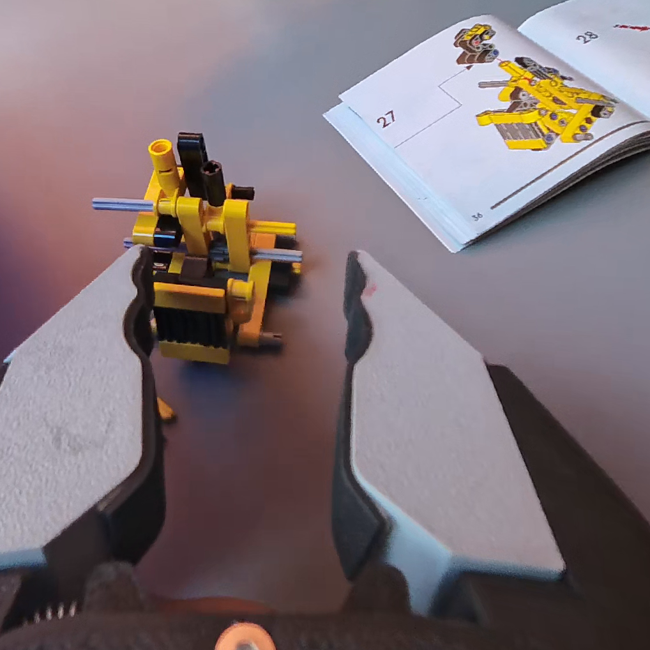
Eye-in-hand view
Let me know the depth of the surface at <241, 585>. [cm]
15.3 cm.

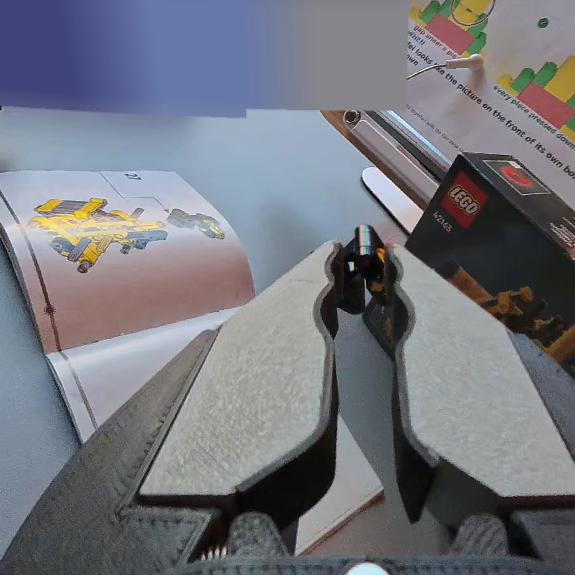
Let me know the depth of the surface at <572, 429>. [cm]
6.6 cm.

